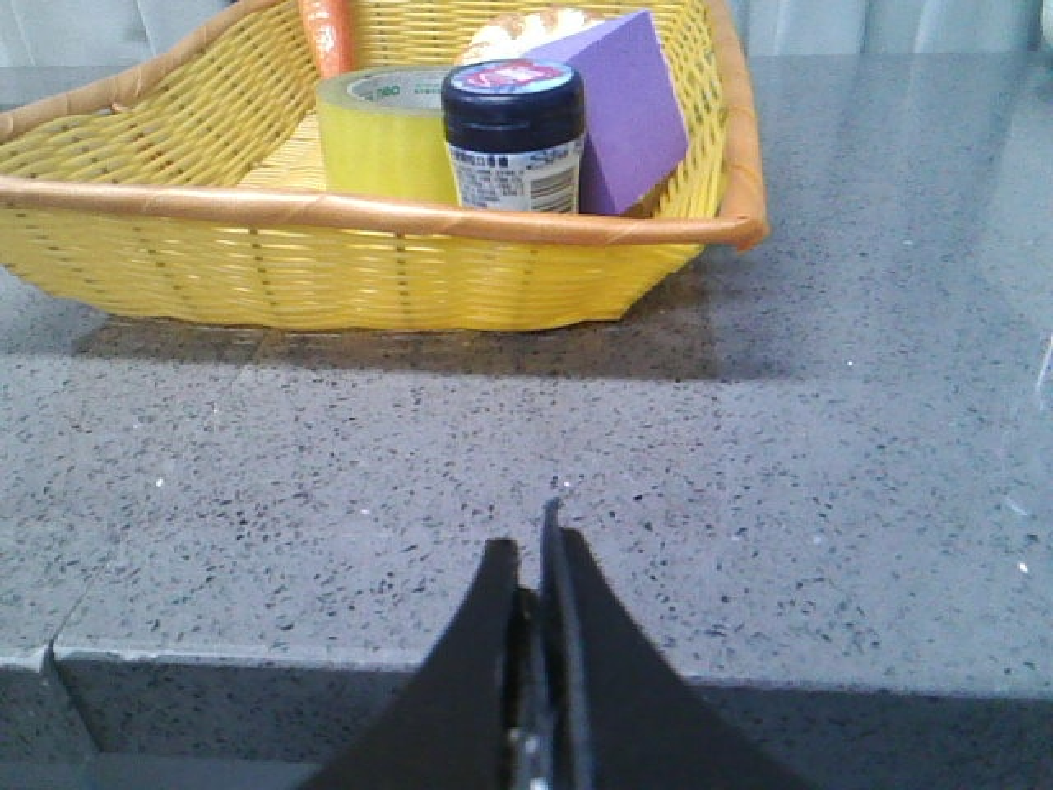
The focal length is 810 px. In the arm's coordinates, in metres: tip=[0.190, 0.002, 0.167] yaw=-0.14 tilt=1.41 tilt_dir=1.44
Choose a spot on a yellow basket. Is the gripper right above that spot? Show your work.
Yellow basket: pixel (379, 216)
Spot straight below the gripper: below the picture
Gap right in the picture: about -0.046 m
Gap up in the picture: about 0.144 m
Picture right, in the arm's axes = (cos(yaw), sin(yaw)) = (cos(-0.14), sin(-0.14)) = (0.990, -0.140)
Picture up, in the arm's axes = (-sin(yaw), cos(yaw)) = (0.140, 0.990)
Move = gap right * picture right + gap up * picture up = -0.046 * (0.990, -0.140) + 0.144 * (0.140, 0.990) = (-0.025, 0.149) m
Goal = tip + move = (0.190, 0.002) + (-0.025, 0.149) = (0.165, 0.151) m
Distance to move = sqrt((-0.025)^2 + 0.149^2) = 0.151 m
Lined up (within 0.02 m)? 0.151 >= 0.02, so no
